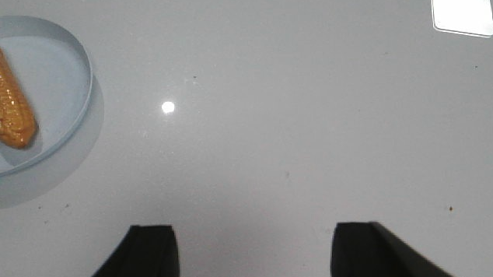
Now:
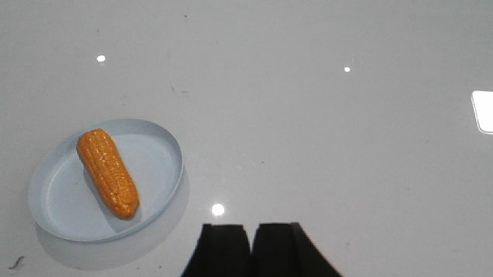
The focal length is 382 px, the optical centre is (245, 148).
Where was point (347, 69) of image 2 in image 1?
out of view
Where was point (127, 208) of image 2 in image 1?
[19, 137]
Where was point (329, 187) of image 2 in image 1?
[271, 106]
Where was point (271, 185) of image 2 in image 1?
[204, 104]
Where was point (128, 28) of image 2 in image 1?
out of view
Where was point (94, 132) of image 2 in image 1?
out of view
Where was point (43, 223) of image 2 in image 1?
out of view
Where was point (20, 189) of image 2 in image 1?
out of view
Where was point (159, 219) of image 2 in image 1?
[66, 146]
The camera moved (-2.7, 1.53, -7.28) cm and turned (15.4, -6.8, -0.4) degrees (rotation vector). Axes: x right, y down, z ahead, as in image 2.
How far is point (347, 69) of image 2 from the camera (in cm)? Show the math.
Same point in image 1: out of view, so can't triangulate
Depth ≈ 59.6 cm
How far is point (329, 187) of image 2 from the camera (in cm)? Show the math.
Same point in image 1: (271, 106)
Lens distortion: small
Without the rotation = (271, 106) rotated by (-15.4, 6.8, 0.4) degrees = (318, 210)
Parallax in y = 210 - 187 = 23 px
Pixels from centre = 210 - 148 = 62 px
Depth = (focal length * move down - pixels from centre * move ahead) / parallax = (382 * 1.53 - 62 * (-7.28)) / 23 = (584.46 - (-451.36)) / 23 = 1035.82 / 23 = 45.0 cm
